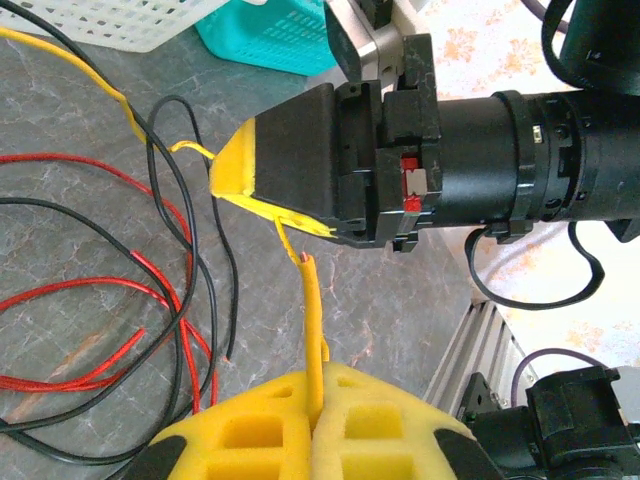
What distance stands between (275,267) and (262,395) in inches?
9.42

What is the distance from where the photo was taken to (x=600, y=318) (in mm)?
597

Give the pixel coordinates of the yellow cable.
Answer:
[312, 300]

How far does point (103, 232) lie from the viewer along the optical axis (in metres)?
0.21

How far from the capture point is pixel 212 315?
0.25 m

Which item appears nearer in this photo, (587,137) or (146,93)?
(587,137)

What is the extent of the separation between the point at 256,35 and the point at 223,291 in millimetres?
237

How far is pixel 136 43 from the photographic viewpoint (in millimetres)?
280

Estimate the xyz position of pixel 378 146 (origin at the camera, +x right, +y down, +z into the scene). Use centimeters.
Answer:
(2.4, -3.6, 15.2)

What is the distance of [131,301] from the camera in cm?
21.6

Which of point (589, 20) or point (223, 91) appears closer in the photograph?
point (589, 20)

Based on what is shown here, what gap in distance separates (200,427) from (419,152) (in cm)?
10.9

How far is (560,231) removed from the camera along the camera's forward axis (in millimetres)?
598

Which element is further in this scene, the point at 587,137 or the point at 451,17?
the point at 451,17

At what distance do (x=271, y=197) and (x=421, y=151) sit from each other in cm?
6.1

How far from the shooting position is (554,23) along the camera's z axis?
148 millimetres

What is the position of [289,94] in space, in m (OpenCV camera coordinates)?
(-0.030, -0.172, 0.462)

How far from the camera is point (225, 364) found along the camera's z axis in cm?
24.2
